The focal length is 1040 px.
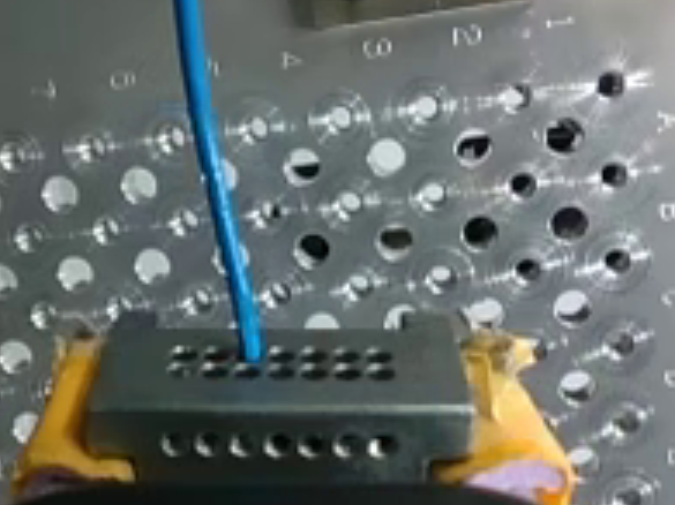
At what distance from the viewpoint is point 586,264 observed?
0.879ft

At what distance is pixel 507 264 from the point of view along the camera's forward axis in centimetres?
26.6

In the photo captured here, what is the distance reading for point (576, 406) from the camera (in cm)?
27.6

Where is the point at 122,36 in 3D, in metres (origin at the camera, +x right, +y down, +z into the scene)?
(-0.052, -0.052, 0.254)

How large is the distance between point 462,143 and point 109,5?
3.61 inches

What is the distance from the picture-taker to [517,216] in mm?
263

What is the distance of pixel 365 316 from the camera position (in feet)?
0.86

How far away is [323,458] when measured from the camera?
11.1cm

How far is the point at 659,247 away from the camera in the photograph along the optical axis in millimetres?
267

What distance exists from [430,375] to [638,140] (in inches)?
6.49

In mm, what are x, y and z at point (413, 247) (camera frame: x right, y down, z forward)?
(19, -1, 262)

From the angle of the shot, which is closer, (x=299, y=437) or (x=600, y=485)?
(x=299, y=437)

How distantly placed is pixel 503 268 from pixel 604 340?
0.111 feet

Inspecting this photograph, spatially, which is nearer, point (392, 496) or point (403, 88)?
point (392, 496)

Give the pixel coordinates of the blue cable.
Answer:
[202, 112]

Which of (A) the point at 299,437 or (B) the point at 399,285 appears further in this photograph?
(B) the point at 399,285

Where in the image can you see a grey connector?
[271,389]

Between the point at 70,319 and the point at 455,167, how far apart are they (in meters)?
0.11

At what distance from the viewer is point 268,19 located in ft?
0.83
